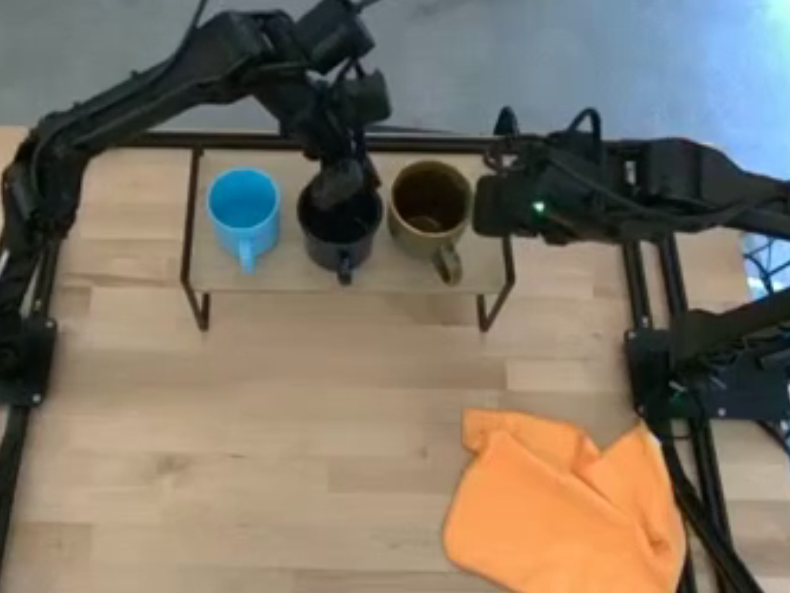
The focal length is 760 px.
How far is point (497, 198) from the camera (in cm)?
77.3
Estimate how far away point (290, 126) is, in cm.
78.9
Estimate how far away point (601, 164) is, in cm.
67.7
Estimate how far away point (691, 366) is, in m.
0.917
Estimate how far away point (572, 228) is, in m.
0.741
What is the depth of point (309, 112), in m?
0.776
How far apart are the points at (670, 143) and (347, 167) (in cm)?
29.9
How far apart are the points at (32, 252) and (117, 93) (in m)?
0.218
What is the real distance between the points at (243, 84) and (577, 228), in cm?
34.8
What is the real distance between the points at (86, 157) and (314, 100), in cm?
23.3
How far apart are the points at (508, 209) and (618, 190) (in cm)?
13.6
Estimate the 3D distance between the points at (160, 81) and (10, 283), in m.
0.309
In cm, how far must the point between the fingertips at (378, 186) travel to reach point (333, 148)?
10.0
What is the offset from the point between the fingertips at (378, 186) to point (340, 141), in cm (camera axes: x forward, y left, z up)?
-8.0, 4.6, 4.0
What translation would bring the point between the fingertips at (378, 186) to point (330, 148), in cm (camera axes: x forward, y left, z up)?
-7.8, 5.6, 3.2
